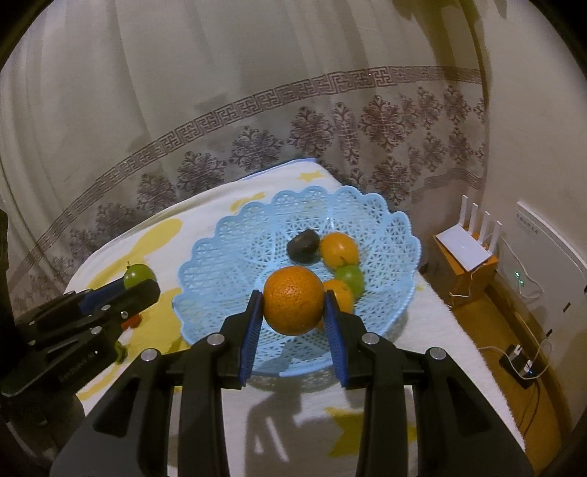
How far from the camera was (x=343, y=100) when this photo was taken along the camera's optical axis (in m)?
0.41

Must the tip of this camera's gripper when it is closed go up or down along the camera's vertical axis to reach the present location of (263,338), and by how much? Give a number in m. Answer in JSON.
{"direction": "down", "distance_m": 0.047}

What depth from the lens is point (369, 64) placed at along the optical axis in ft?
1.23

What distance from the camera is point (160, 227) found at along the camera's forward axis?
48.0cm

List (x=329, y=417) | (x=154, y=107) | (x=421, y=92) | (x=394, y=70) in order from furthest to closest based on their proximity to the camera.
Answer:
(x=421, y=92) → (x=154, y=107) → (x=394, y=70) → (x=329, y=417)

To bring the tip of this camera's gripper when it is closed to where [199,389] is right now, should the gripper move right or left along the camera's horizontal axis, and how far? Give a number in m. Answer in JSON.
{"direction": "left", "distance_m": 0.028}

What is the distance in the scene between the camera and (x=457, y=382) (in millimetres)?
47

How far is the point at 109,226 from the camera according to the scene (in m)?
0.55

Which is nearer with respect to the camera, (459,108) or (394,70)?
(394,70)

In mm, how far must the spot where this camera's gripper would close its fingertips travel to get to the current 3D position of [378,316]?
68

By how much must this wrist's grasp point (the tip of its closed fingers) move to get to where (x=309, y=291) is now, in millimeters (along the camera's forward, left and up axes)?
(-20, -8, 11)

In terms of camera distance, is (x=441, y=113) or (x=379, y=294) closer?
(x=379, y=294)

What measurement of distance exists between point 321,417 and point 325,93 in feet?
1.93

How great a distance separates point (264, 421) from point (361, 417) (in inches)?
2.79

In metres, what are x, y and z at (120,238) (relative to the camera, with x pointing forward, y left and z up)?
(0.506, 0.481, 0.007)

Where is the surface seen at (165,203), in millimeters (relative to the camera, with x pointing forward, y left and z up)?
(584, 368, 109)

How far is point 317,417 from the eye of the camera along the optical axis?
0.12 m

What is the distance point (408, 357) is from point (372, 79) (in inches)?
21.62

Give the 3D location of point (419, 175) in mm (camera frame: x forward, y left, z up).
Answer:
(648, -431, 221)

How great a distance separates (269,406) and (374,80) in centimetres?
59.7

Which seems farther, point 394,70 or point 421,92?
point 421,92

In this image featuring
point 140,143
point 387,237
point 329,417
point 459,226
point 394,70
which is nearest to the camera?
point 329,417

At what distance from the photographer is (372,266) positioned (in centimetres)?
20.3

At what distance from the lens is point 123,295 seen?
0.12m

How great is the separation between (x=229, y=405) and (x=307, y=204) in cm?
23.2

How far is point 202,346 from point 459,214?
41.56 inches

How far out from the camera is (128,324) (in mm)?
247
